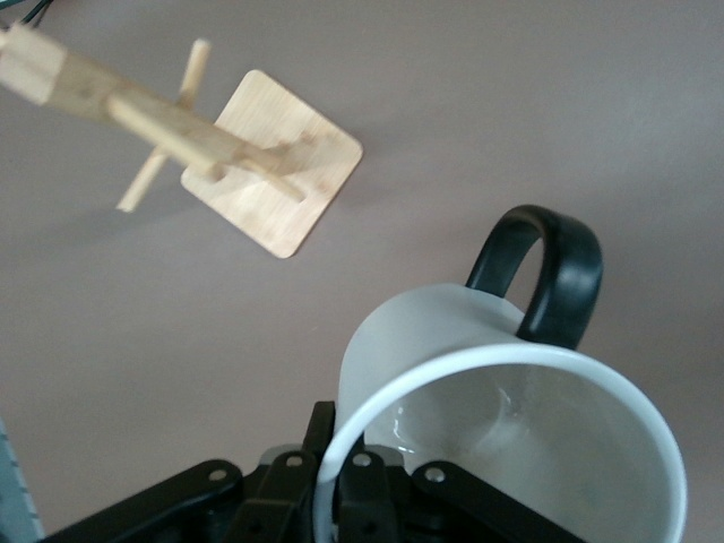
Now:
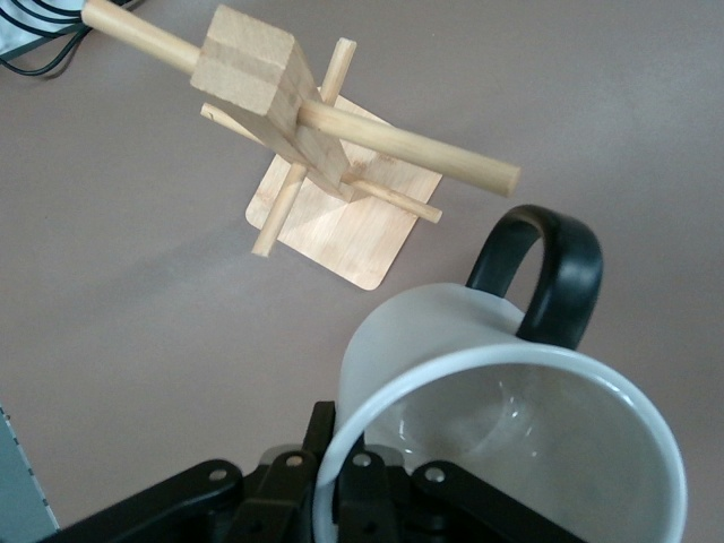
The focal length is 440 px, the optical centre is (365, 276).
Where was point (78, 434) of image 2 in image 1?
[26, 356]
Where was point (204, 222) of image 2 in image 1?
hidden
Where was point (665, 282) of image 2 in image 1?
hidden
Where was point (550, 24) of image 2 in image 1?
[470, 31]
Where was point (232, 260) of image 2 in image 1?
[168, 218]
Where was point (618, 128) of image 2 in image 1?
[522, 135]
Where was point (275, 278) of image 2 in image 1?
[204, 238]
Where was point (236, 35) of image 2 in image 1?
[24, 45]
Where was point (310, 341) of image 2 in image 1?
[230, 297]
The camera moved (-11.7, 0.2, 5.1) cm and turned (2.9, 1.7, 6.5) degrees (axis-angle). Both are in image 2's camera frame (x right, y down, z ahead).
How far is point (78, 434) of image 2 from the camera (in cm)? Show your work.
Match in image 1: (26, 356)
Lens distortion: small
Corrected for the turn = (26, 356) rotated by (-2.9, -1.7, -6.5) degrees = (13, 422)
Disparity in x = 13 − 78 = -65 px
Pixels from centre = 13 − 365 = -352 px
Depth = (focal length × move right − pixels from centre × move ahead) ÷ disparity = (440 × (-11.7) − (-352) × 5.1) ÷ (-65) = (-5148 − (-1795.2)) ÷ (-65) = -3352.8 ÷ (-65) = 51.6 cm
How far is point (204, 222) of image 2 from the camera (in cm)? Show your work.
Match in image 1: hidden, so can't triangulate
Estimated depth ≈ 47.8 cm
